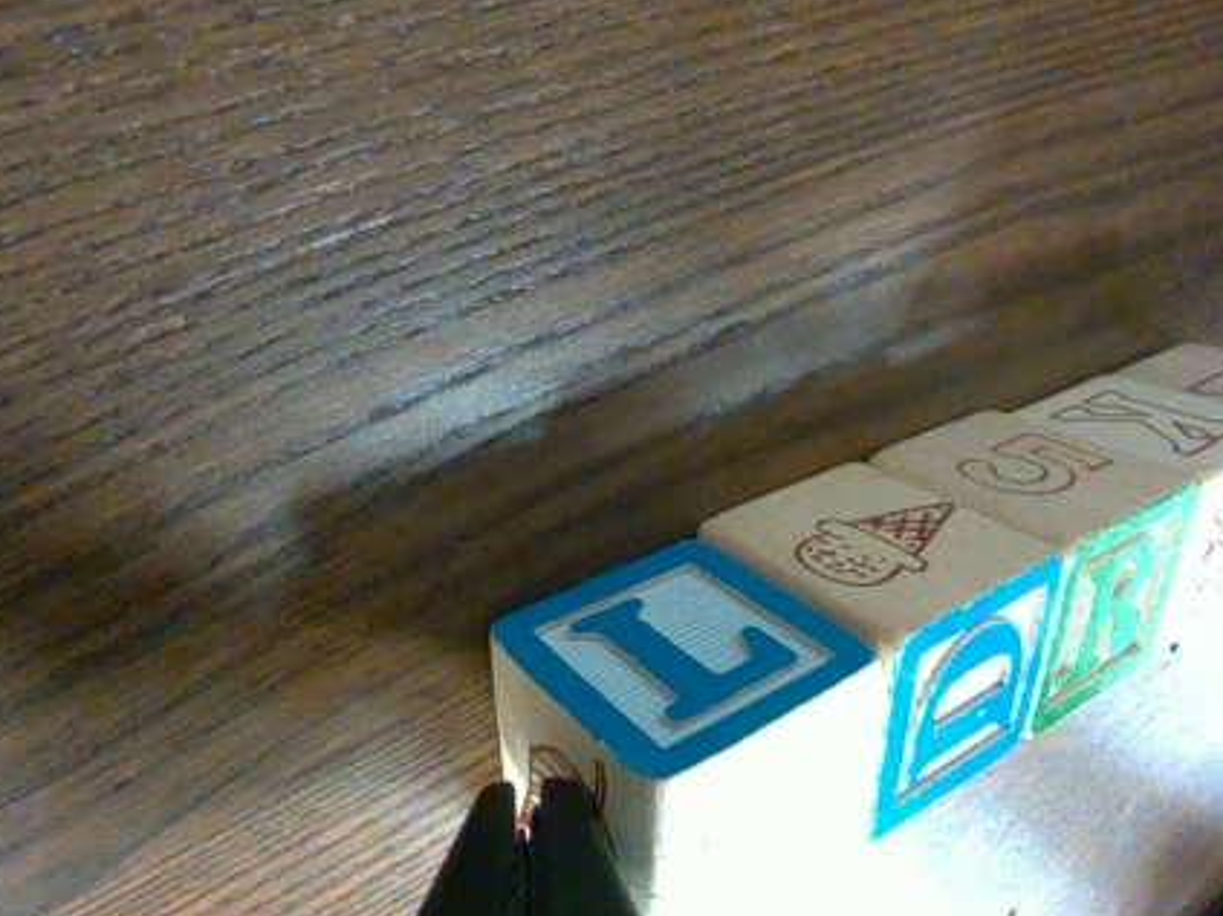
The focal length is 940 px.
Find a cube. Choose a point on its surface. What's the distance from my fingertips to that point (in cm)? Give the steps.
Where the fingertips would meet: at (527, 830), depth ~ 9.5 cm
Cube: at (929, 579), depth ~ 10.3 cm
Forward = object depth - fingertip depth = 10.3 - 9.5 = 0.8 cm
Right of the fingertips ~ 4.4 cm
Down from the fingertips ~ -2.5 cm
Straight-line distance = sqrt(forward**2 + right**2 + down**2) = sqrt(0.8**2 + 4.4**2 + (-2.5)**2) = 5.1 cm
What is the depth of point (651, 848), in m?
0.085
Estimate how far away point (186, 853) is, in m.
0.093
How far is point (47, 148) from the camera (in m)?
0.065
